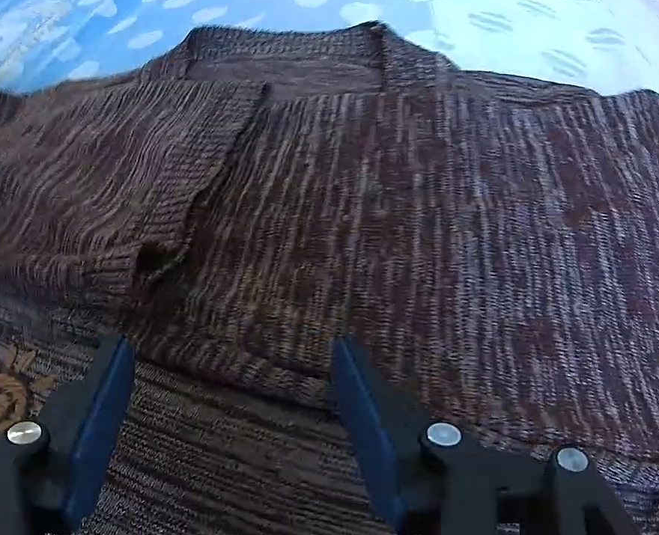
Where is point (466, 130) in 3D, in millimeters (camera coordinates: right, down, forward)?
(61, -56, 186)

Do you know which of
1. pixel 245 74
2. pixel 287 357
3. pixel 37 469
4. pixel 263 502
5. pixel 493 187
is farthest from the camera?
pixel 245 74

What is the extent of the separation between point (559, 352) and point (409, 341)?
0.049 metres

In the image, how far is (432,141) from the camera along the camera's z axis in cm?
18.3

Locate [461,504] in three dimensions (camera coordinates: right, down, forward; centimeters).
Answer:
(2.3, 3.7, 6.4)

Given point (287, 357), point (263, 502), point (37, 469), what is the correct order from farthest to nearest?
point (287, 357)
point (263, 502)
point (37, 469)

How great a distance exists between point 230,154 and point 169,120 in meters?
0.051

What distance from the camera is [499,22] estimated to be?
262 millimetres

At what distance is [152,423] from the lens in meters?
0.123

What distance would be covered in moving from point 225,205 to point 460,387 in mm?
110

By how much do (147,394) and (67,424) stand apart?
58 mm

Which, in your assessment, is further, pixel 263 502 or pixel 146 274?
pixel 146 274

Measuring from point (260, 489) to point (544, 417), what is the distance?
8.1cm

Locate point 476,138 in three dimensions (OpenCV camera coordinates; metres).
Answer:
(0.064, -0.052, 0.183)

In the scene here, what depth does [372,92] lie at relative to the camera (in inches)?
8.52

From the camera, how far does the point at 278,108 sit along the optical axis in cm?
20.9

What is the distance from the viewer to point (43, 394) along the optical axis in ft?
0.426

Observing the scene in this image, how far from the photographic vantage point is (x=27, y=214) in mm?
189

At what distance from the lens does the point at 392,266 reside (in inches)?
5.95

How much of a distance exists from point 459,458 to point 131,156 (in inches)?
7.70

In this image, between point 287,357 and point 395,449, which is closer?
point 395,449

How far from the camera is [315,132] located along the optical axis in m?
0.197

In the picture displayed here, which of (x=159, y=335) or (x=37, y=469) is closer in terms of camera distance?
(x=37, y=469)
